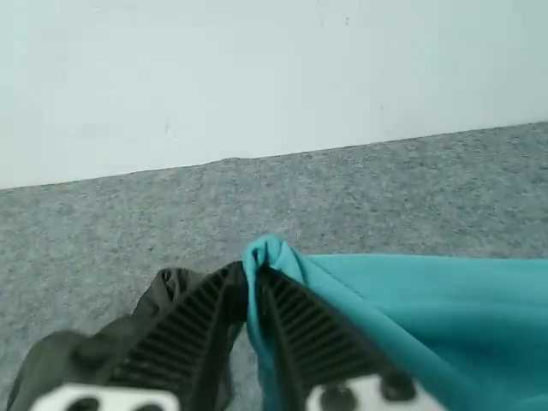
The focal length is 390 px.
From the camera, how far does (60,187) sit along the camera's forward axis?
1.475 feet

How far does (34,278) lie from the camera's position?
34.5 centimetres

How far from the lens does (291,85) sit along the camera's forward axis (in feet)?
1.25

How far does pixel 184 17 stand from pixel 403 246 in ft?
0.89

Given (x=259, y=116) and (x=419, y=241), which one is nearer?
(x=419, y=241)

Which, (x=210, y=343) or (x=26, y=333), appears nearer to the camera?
(x=210, y=343)

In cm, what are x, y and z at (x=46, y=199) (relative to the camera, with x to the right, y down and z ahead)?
(-25.6, -0.8, 43.8)

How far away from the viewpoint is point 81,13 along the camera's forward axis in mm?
341

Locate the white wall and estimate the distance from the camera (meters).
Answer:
(258, 69), 0.373 meters

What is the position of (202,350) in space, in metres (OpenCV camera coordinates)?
(-0.017, 0.034, 0.091)

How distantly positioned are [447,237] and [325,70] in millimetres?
190

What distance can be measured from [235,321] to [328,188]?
0.26 meters

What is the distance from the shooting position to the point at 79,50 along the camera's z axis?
0.36 metres

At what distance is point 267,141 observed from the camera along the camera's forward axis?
42.0cm

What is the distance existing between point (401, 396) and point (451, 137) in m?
0.37

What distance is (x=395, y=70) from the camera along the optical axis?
1.219 ft

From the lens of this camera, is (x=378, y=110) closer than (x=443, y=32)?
No

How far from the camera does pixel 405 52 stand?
0.36 metres
